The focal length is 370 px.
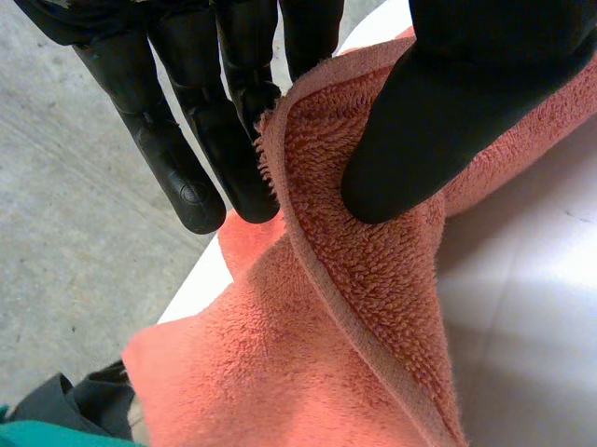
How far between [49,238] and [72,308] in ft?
0.358

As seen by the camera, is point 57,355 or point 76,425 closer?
point 76,425

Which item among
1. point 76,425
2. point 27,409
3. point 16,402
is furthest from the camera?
point 16,402

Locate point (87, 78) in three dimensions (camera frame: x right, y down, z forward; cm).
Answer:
(-33.4, -23.4, 57.2)

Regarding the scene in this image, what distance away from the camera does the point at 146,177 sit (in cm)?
60.9

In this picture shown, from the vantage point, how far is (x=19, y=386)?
1.659 feet

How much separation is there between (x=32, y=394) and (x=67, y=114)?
0.412m

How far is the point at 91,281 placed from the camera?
1.835 feet

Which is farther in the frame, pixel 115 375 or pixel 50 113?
pixel 50 113

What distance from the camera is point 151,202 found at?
0.612m

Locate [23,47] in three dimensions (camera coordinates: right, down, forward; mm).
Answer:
(-403, -262, 531)

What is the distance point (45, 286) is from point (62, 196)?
0.438 feet

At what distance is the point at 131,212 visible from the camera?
0.595m

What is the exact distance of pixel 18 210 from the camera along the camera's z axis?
51.6cm

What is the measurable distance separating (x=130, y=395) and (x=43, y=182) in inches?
15.52

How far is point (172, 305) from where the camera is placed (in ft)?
1.962

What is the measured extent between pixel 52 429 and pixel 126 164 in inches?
16.78

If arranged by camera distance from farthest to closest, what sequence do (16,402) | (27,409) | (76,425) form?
(16,402) > (27,409) > (76,425)

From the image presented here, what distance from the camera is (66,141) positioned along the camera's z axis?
21.74 inches

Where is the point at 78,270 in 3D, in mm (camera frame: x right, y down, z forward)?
(-334, 67, 551)

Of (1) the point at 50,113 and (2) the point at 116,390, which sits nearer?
(2) the point at 116,390

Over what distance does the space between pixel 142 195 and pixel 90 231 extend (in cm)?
9.6

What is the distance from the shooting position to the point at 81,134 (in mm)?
563
